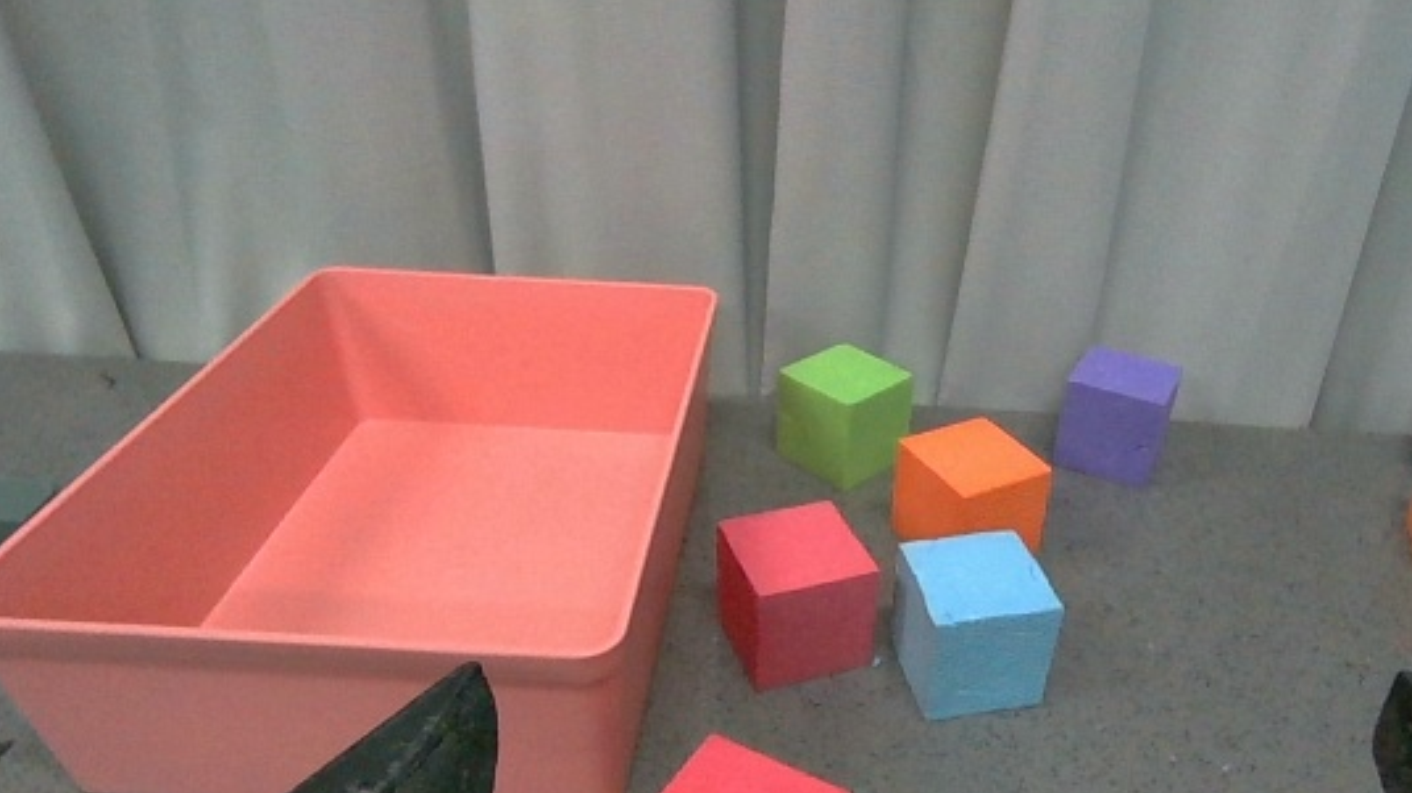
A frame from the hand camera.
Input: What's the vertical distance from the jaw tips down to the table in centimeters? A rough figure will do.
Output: 28
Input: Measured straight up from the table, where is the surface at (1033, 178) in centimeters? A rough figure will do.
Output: 17
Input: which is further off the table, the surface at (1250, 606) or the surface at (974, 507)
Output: surface at (974, 507)
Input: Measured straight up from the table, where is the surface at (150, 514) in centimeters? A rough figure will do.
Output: 7
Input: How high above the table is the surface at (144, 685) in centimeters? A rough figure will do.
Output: 7
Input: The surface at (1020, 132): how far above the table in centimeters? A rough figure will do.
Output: 20
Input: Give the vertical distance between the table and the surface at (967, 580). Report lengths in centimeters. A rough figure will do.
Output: 6
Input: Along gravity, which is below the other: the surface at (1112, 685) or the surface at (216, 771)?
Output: surface at (1112, 685)
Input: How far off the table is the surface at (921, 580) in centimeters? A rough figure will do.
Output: 6
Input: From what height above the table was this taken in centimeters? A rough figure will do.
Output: 35
